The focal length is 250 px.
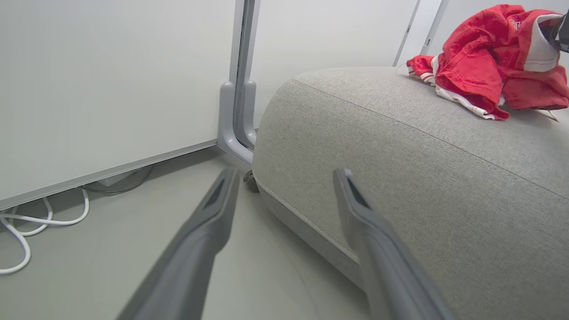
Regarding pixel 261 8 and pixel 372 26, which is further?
pixel 372 26

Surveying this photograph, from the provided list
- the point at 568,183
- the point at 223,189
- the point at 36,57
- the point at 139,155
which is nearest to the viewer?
the point at 223,189

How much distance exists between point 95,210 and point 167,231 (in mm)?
159

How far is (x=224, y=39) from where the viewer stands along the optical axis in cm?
57.1

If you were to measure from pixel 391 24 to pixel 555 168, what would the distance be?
3.632ft

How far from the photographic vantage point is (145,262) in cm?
44.4

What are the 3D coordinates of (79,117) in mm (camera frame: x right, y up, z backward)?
(-354, 73, -435)

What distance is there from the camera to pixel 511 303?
242 mm

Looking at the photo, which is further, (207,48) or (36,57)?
(207,48)

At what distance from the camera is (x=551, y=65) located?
0.289 meters

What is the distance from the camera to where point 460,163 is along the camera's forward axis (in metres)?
0.266

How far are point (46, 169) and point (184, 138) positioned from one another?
263 millimetres

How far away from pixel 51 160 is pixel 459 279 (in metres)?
0.638

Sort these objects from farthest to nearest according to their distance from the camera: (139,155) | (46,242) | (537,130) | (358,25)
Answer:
(358,25), (139,155), (46,242), (537,130)

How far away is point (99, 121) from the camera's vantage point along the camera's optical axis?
1.515 feet

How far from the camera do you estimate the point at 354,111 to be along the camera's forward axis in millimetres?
345

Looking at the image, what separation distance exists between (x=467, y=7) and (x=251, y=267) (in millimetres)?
1382

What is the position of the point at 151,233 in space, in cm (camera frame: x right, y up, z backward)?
(-25.8, -14.5, -49.6)

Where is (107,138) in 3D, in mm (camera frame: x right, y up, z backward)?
(-340, 42, -488)

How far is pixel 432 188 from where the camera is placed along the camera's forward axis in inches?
10.94

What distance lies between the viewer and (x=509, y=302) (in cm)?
24.3

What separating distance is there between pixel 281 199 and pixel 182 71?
1.126ft

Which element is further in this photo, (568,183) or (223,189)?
(568,183)
